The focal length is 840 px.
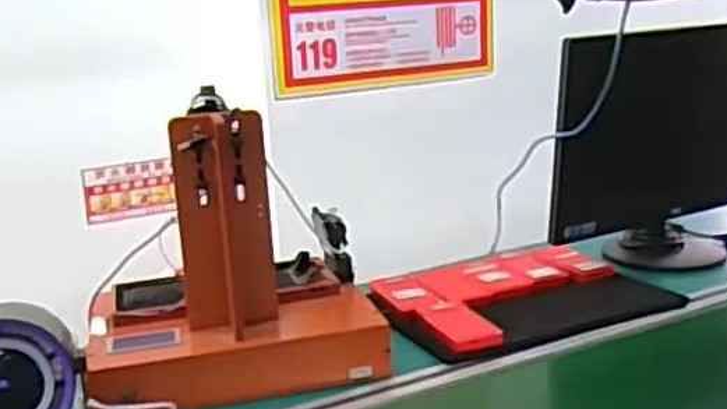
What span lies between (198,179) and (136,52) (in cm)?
196.0

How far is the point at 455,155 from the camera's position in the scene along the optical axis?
2.17 metres

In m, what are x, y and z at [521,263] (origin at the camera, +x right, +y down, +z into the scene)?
(0.214, 0.080, 1.158)

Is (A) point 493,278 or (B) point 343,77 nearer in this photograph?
(A) point 493,278

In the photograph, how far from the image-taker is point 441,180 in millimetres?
2177

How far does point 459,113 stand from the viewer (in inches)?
84.48

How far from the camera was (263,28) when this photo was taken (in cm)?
185.7

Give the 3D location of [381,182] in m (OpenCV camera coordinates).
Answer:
(0.043, -0.055, 2.092)

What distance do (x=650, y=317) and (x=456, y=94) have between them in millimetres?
1173

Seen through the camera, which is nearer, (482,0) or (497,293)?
(497,293)

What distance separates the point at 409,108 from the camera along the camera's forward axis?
6.814ft

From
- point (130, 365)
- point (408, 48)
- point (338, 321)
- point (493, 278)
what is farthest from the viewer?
point (408, 48)

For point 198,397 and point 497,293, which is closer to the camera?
point 198,397

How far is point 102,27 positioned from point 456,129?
1.19 m

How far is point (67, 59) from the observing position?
8.368 ft

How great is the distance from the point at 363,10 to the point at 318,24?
4.78 inches

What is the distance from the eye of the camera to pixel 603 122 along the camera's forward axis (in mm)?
1206

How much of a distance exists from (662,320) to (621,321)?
0.163ft

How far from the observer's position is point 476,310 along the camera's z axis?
1.01 m

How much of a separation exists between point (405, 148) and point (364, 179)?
5.11 inches

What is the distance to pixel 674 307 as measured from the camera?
104.5cm

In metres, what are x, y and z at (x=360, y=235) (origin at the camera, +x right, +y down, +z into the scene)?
(-0.009, 0.077, 2.102)

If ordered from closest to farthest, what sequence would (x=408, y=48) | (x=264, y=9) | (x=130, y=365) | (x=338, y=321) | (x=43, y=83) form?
1. (x=130, y=365)
2. (x=338, y=321)
3. (x=264, y=9)
4. (x=408, y=48)
5. (x=43, y=83)
